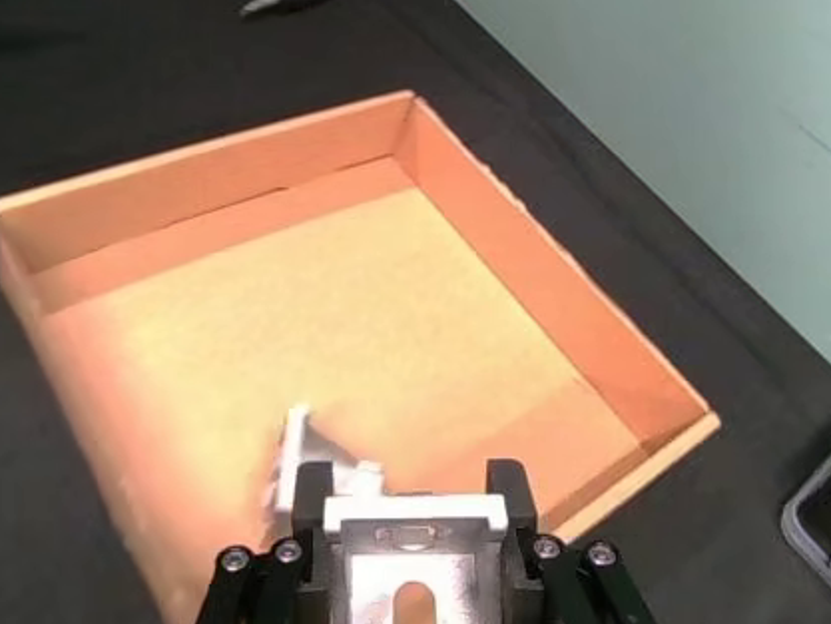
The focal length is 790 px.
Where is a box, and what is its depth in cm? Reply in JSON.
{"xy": [333, 262], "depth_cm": 35.3}
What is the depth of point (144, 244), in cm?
33.3
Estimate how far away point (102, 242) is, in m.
0.32
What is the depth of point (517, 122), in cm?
45.7
